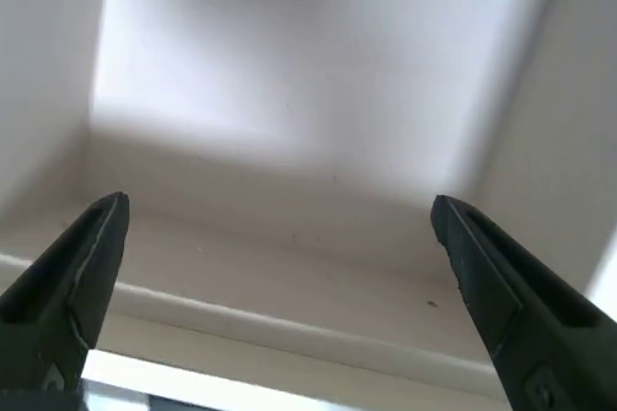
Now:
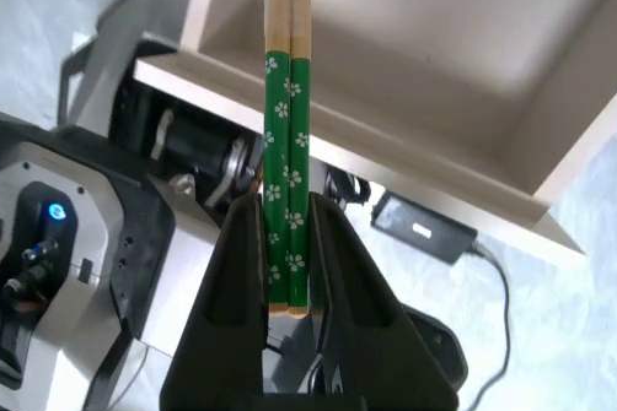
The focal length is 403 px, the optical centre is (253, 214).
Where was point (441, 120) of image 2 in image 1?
[366, 254]
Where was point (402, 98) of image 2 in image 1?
[309, 235]
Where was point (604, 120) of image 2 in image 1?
out of view
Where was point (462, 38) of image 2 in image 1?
[365, 152]
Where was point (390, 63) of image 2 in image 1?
[282, 194]
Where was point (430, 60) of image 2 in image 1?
[333, 184]
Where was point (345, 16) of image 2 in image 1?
[212, 145]
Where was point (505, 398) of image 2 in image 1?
out of view
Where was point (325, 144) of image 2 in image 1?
[195, 381]
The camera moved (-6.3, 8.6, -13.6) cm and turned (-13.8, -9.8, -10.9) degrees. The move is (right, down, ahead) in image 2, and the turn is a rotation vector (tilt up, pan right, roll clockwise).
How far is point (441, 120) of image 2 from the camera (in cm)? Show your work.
Match in image 1: (366, 254)
Lens distortion: small
Corrected for the turn = (366, 254) rotated by (13.8, 9.8, 10.9) degrees = (444, 185)
Disparity in y = 185 - 120 = 65 px
Pixels from centre = 185 - 214 = -29 px
Depth = (focal length * move down - pixels from centre * move ahead) / disparity = (403 * 8.6 - (-29) * (-13.6)) / 65 = (3465.8 - 394.4) / 65 = 3071.4 / 65 = 47.3 cm
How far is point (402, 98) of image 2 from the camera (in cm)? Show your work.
Match in image 1: (309, 235)
Lens distortion: small
Corrected for the turn = (309, 235) rotated by (13.8, 9.8, 10.9) degrees = (387, 154)
Disparity in y = 154 - 98 = 56 px
Pixels from centre = 154 - 214 = -60 px
Depth = (focal length * move down - pixels from centre * move ahead) / disparity = (403 * 8.6 - (-60) * (-13.6)) / 56 = (3465.8 - 816) / 56 = 2649.8 / 56 = 47.3 cm
